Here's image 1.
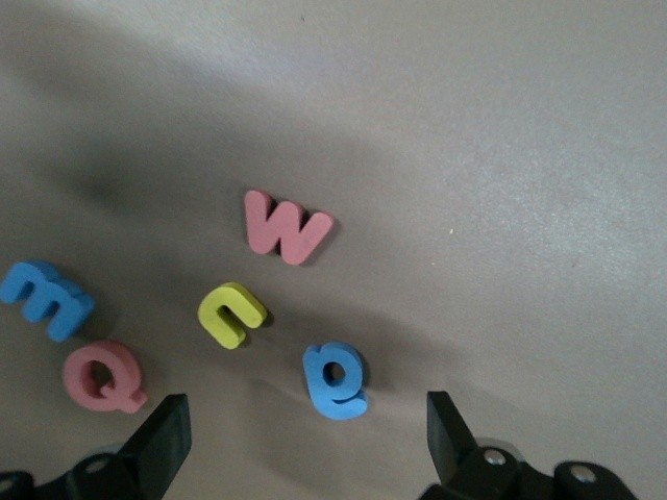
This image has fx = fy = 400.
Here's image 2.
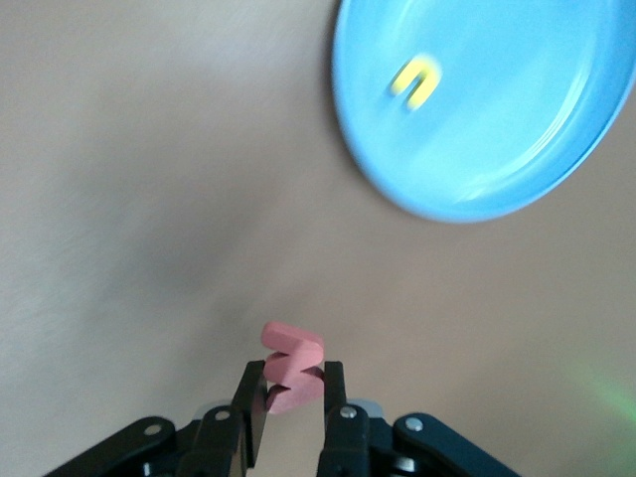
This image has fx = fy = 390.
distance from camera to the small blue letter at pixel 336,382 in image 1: 6.9 inches
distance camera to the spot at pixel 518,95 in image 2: 9.9 inches
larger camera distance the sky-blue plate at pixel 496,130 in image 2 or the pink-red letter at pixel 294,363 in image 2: The sky-blue plate
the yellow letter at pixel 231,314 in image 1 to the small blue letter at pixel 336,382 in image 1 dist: 2.2 inches
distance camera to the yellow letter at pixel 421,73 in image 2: 9.2 inches
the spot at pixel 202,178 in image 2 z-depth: 9.3 inches
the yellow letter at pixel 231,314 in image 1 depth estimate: 7.0 inches
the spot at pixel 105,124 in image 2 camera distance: 8.4 inches
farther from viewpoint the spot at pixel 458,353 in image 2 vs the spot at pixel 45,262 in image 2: The spot at pixel 458,353 in image 2
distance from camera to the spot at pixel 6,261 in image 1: 7.3 inches
